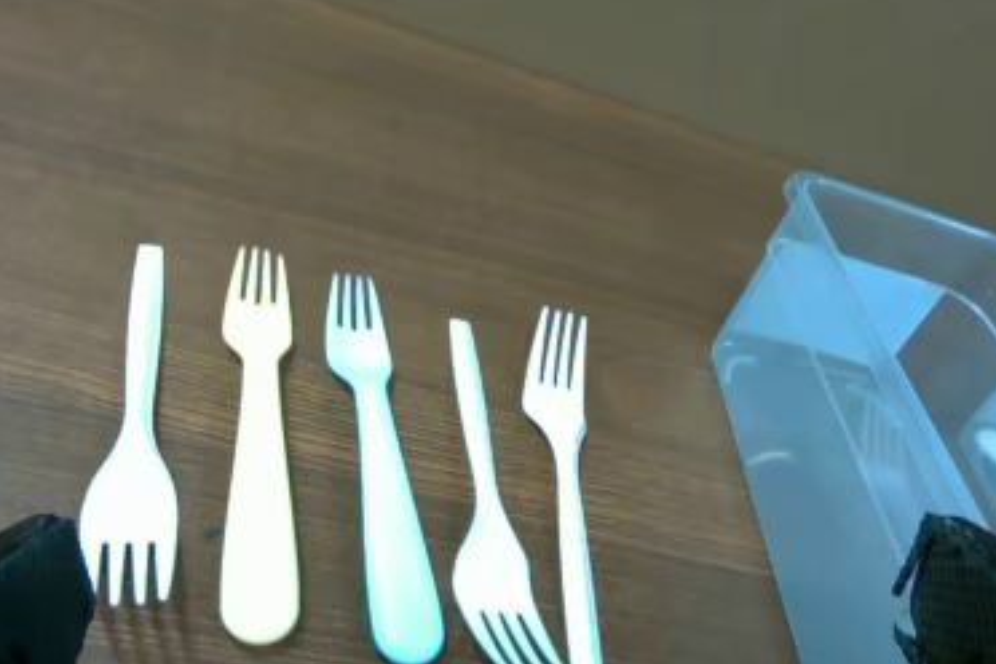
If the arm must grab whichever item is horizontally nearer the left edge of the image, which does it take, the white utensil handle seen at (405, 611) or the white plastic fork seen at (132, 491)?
The white plastic fork
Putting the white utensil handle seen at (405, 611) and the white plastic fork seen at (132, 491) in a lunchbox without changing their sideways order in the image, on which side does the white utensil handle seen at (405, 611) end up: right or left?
Right
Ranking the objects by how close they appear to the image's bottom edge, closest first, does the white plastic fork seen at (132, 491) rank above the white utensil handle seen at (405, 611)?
No
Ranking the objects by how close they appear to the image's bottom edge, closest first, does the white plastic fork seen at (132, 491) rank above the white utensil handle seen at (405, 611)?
No
